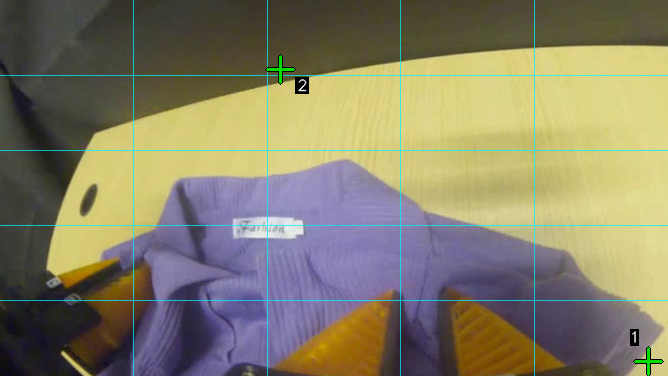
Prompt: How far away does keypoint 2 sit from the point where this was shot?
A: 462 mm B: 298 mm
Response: B

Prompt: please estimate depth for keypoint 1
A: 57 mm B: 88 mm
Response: B

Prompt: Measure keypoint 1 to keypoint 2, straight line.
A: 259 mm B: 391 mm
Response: B

